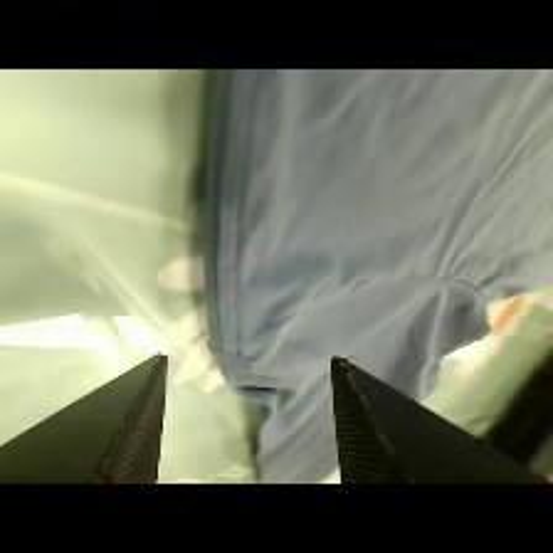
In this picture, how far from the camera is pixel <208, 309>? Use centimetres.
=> 22.4 cm
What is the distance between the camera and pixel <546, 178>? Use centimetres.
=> 36.7 cm
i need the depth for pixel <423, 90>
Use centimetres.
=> 22.7 cm
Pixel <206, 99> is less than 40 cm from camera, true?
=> yes
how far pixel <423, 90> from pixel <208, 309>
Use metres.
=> 0.117 m
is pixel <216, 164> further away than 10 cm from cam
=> yes
